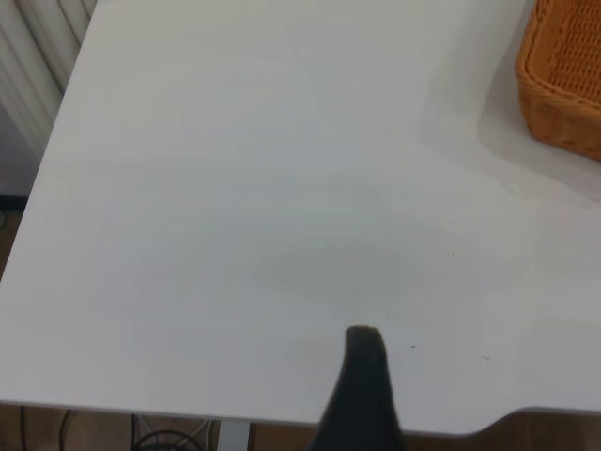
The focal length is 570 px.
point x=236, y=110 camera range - 589 millimetres
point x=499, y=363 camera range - 463 millimetres
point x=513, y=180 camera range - 546 millimetres
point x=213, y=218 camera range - 530 millimetres
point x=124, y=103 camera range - 595 millimetres
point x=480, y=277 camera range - 499 millimetres
